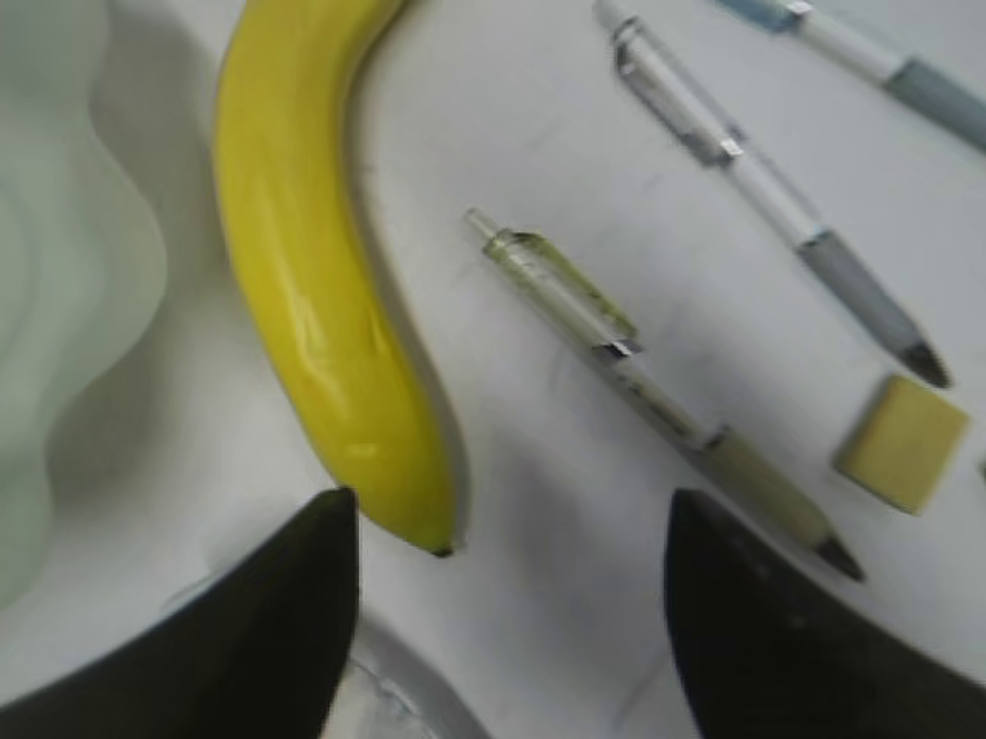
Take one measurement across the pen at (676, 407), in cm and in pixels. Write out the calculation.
True span ≈ 14.4 cm
Endpoints: (481, 212), (840, 572)
Span in pixels = sqrt((840 - 481)^2 + (572 - 212)^2) = 508 px
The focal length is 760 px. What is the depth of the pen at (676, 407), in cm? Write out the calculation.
Depth = focal length * true span / span in pixels = 760 * 14.4 / 508 = 21.5 cm
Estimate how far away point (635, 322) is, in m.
0.22
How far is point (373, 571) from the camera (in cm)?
21.7
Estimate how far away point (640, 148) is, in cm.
22.5
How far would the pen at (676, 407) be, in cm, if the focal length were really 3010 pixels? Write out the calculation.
Depth = focal length * true span / span in pixels = 3010 * 14.4 / 508 = 85.3 cm
